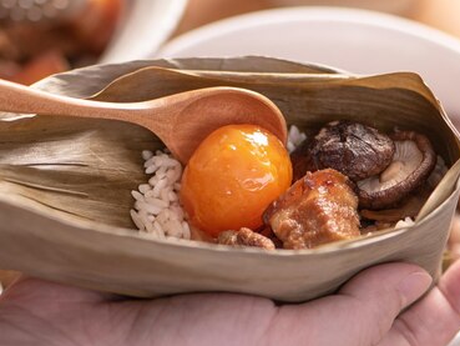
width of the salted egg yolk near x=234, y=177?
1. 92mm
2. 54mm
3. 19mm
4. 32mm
4
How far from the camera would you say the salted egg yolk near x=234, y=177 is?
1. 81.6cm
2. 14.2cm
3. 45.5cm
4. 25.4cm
3
